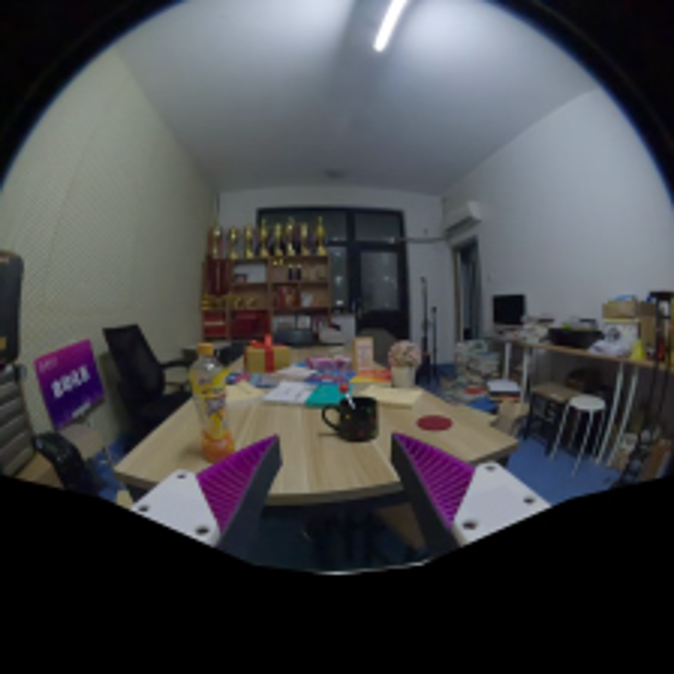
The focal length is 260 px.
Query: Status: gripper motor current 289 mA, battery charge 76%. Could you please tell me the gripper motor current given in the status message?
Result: 289 mA
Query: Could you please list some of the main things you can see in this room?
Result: Table, bottle, mug, chairs, trophies, shelves, monitor
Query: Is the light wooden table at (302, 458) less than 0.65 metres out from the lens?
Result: yes
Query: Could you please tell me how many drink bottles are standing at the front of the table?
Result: There is one drink bottle at the front of the table.
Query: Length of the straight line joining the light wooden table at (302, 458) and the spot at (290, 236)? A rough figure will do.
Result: 3.4 metres
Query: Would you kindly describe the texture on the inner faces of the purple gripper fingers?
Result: The purple gripper fingers have a ribbed texture with a row of parallel ridges.
